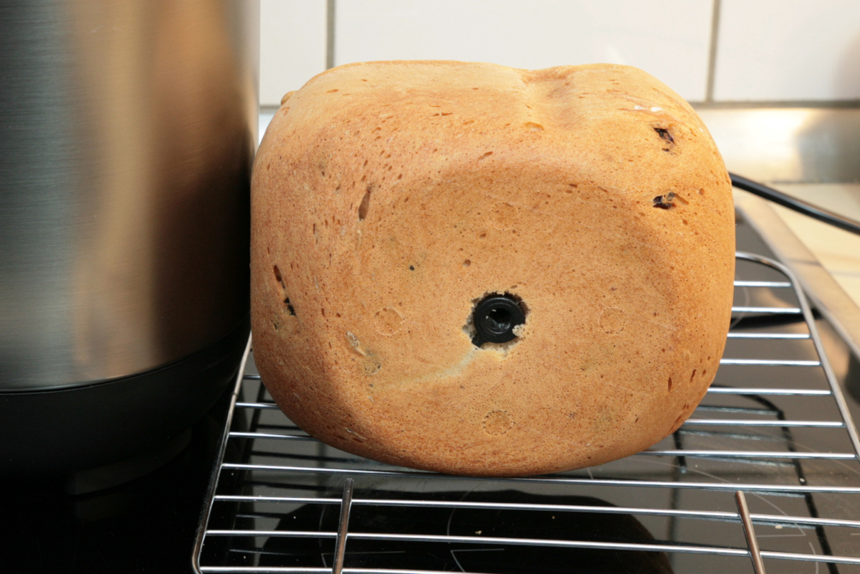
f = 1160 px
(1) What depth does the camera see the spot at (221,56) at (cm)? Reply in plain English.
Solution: Measured from the camera, the spot at (221,56) is 41.2 centimetres away.
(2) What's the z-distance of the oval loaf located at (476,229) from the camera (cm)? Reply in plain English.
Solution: The oval loaf located at (476,229) is at a depth of 40.2 centimetres.
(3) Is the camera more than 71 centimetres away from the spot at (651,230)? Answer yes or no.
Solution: No
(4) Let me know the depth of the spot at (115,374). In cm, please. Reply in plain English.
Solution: From where the picture was taken, the spot at (115,374) is about 40.9 centimetres away.
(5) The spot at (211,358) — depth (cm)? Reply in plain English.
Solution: The spot at (211,358) appears at a camera distance of 44.5 centimetres.
